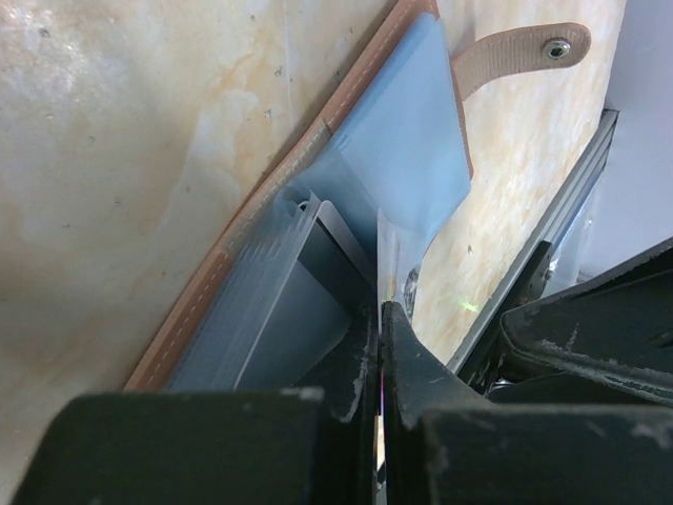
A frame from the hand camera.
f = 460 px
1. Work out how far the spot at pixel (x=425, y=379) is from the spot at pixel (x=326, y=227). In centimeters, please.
5.1 centimeters.
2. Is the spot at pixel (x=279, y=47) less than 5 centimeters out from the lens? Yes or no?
No.
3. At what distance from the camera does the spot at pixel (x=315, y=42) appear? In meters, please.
0.117 meters.
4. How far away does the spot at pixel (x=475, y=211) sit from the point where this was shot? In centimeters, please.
25.0 centimeters.
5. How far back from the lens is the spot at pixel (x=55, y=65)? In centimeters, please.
7.7 centimeters.
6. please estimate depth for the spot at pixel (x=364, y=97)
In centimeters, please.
12.6 centimeters.
